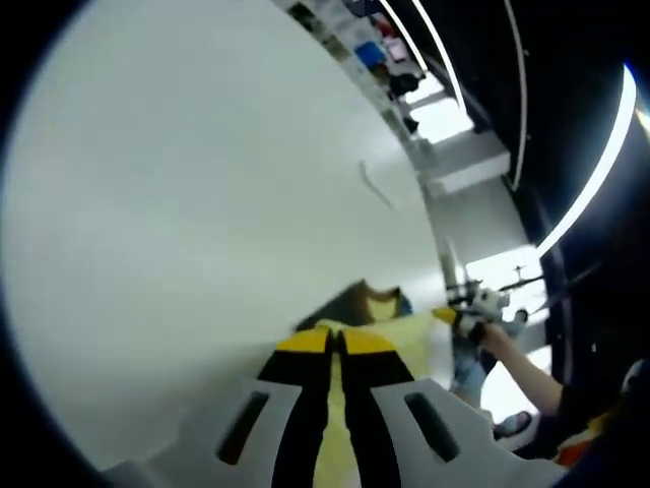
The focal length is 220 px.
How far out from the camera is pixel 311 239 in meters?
0.21

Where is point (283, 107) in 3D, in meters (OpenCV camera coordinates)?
(-0.063, -0.168, 0.236)

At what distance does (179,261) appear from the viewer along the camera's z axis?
0.10 m

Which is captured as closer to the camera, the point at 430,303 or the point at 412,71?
the point at 430,303

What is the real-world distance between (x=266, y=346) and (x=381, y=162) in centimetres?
52.7

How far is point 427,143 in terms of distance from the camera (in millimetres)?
2405

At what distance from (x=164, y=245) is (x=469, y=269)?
200.61 inches

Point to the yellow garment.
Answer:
(391, 327)

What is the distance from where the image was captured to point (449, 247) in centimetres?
226.3

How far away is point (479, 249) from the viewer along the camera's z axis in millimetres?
4016

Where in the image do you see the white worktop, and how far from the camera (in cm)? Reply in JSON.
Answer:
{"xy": [182, 203], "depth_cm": 11.0}

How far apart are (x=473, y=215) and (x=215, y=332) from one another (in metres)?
5.32

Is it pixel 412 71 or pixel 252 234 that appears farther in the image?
pixel 412 71

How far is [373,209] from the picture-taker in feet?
1.24

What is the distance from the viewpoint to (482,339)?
1.165 feet

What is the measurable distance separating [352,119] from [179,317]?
0.52m

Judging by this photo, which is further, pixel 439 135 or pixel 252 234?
pixel 439 135

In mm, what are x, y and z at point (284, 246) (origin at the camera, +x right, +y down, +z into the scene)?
(-40, 7, 178)

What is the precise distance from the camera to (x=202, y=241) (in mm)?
118
